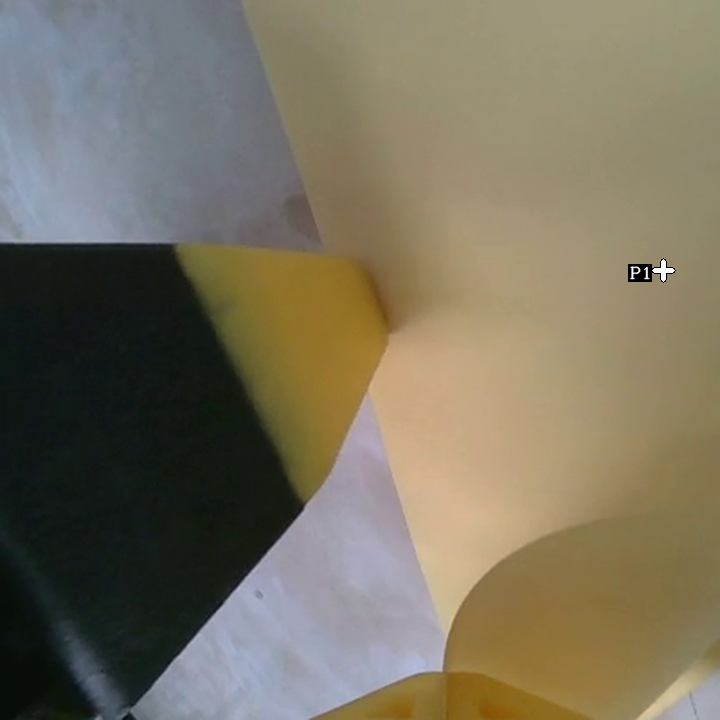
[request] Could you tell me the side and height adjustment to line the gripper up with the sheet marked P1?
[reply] 2.4 cm to the right; 5.5 cm up
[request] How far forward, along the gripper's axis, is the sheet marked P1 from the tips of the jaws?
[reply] 1.1 cm
